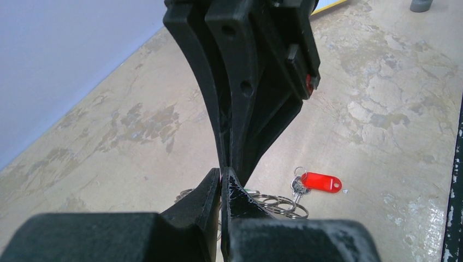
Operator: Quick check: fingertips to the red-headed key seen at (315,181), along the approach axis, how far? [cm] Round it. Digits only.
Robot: 7
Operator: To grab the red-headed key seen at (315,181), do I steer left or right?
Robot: right
